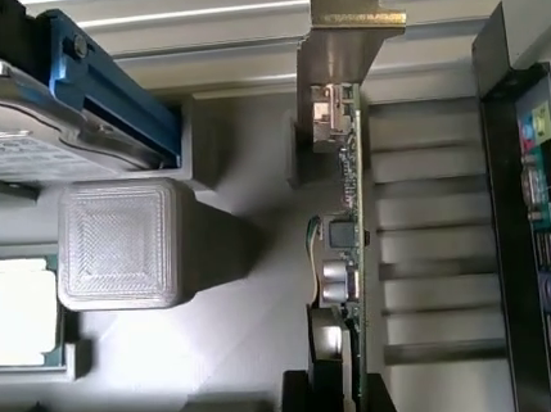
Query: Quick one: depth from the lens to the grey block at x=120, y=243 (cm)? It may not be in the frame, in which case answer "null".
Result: approx. 11.2 centimeters
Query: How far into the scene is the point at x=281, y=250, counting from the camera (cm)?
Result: approx. 24.9 centimeters
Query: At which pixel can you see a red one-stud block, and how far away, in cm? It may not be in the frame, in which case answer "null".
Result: null
